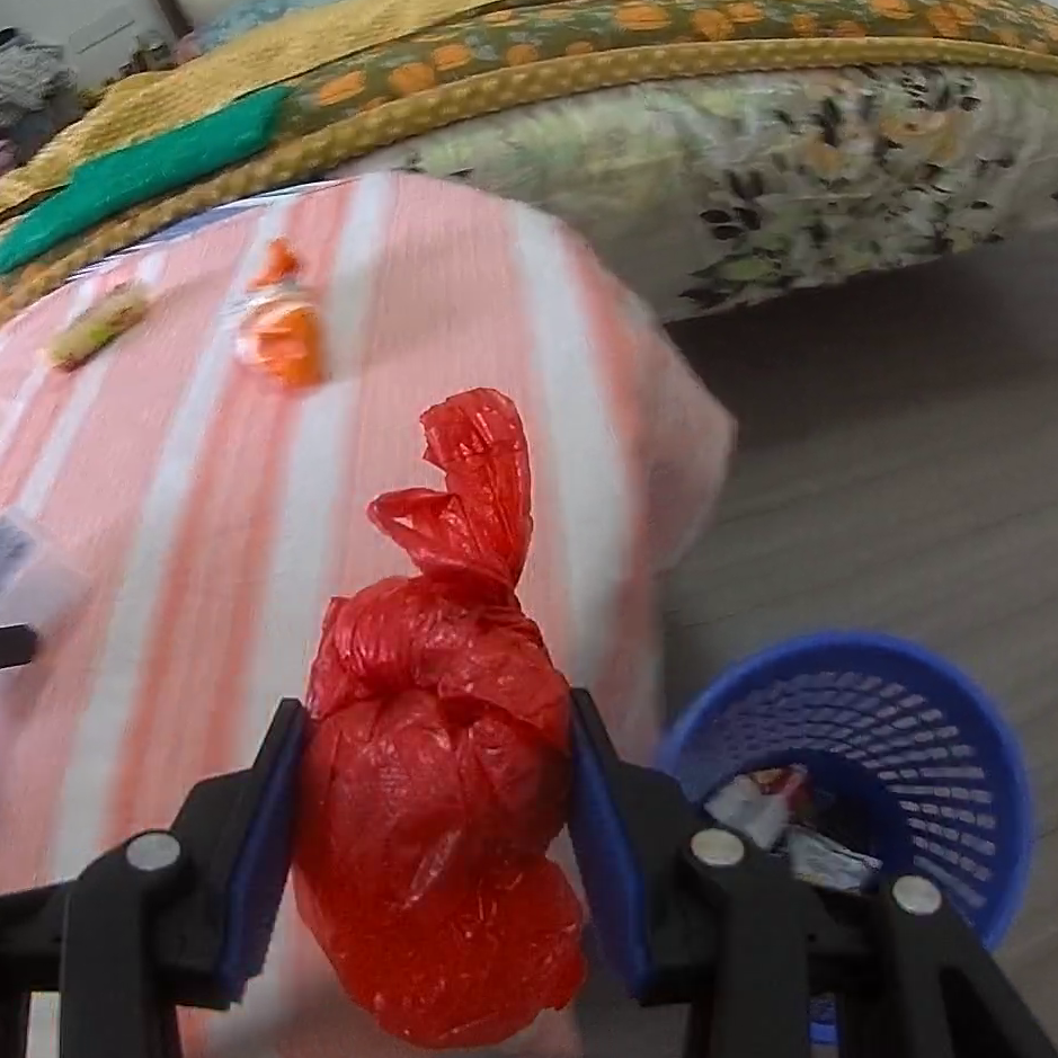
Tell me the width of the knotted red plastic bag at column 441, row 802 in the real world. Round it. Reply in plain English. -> The breadth of the knotted red plastic bag at column 441, row 802 is about 4 centimeters.
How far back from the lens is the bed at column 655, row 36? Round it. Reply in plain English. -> Seen from the camera, the bed at column 655, row 36 lies at a depth of 48 centimeters.
